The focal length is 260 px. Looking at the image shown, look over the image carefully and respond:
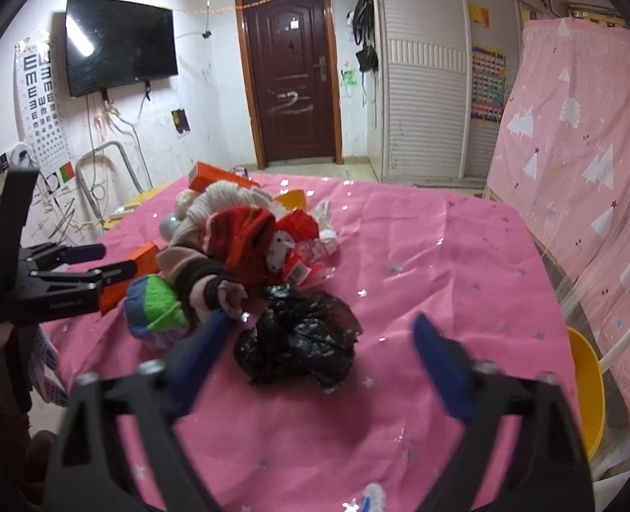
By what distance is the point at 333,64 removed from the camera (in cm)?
184.4

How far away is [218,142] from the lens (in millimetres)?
2154

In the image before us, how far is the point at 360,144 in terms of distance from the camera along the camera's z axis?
2369 mm

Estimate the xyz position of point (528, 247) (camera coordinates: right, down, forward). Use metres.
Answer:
(0.230, -0.007, 0.203)

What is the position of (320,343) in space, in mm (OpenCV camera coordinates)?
(2, 42, 118)

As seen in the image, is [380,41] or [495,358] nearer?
[495,358]

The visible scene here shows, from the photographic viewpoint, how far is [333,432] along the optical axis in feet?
0.35

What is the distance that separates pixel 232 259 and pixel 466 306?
177 millimetres

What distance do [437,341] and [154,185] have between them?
1622 millimetres

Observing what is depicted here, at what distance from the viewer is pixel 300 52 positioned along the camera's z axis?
71.52 inches

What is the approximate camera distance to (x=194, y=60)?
1460 millimetres

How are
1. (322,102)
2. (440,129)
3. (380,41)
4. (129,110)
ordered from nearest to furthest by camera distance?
(129,110) < (380,41) < (440,129) < (322,102)

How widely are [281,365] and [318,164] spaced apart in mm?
2554

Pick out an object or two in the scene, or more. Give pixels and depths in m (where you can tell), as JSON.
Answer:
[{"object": "yellow chair", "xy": [587, 386]}, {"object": "crumpled black plastic bag", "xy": [298, 337], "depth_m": 0.122}]

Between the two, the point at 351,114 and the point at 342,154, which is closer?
the point at 351,114

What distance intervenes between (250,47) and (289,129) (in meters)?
0.98

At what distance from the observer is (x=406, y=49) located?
1277 millimetres

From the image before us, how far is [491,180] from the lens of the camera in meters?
1.31
